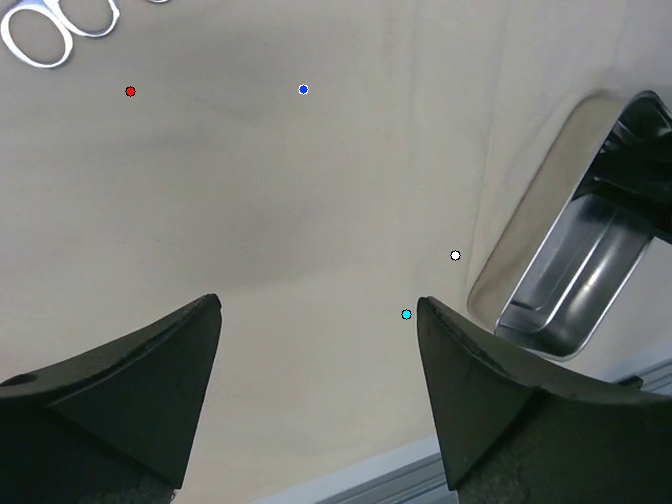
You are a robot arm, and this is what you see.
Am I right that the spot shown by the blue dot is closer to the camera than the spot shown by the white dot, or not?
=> Yes
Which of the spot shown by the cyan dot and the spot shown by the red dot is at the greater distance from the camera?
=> The spot shown by the cyan dot
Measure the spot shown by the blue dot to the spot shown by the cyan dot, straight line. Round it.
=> 21 centimeters
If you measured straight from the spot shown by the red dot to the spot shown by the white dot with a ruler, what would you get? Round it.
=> 27 centimeters
